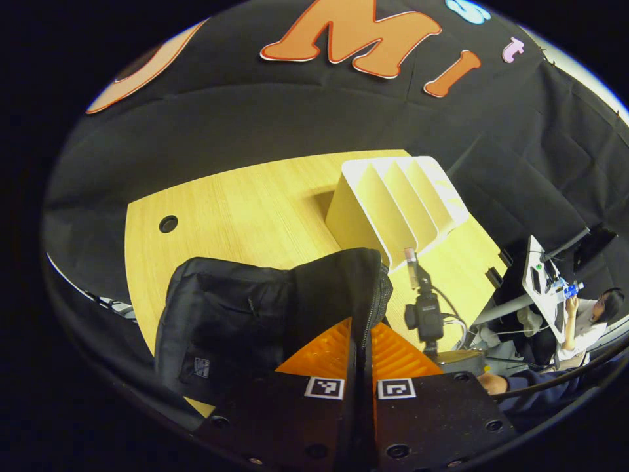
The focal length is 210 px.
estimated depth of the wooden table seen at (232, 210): 50 centimetres
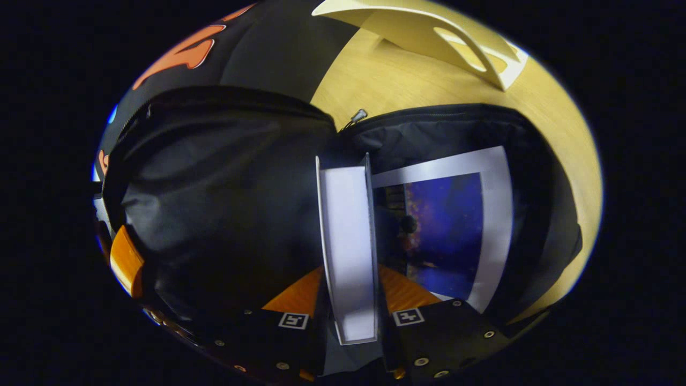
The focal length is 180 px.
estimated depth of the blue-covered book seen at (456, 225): 12 centimetres
